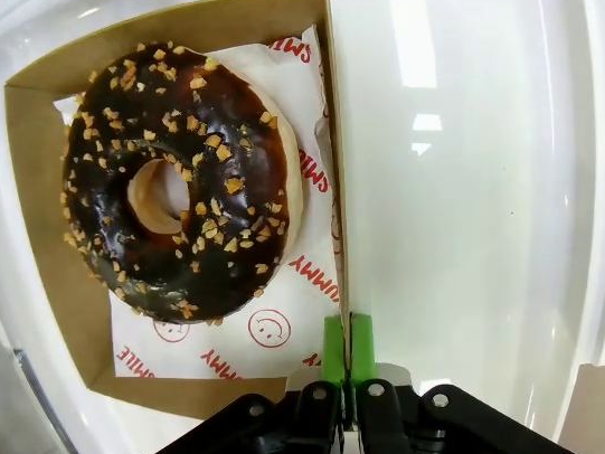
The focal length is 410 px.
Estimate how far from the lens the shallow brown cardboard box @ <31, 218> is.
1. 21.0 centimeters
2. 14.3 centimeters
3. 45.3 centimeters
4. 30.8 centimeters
2
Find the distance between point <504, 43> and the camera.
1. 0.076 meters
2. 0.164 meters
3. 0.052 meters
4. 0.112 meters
4
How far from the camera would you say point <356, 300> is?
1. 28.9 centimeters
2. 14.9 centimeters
2
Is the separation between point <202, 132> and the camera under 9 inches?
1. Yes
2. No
1
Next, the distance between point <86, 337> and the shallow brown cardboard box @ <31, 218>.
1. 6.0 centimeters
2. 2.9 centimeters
1
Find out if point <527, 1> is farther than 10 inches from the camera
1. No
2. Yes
1
